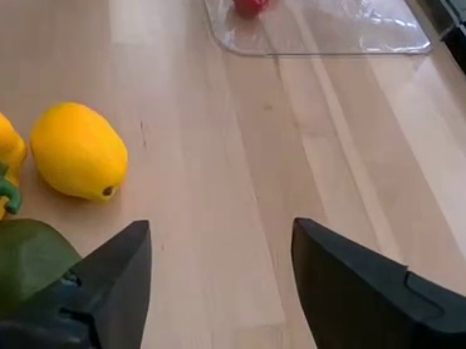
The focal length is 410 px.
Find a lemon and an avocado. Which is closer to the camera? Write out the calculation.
Lemon: at (81, 150), depth ≈ 23.3 cm
Avocado: at (18, 263), depth ≈ 19.1 cm
Compare the depths: 19.1 < 23.3
Closer to the camera: avocado
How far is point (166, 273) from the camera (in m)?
0.25
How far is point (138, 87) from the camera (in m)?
0.32
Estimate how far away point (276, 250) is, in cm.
26.5
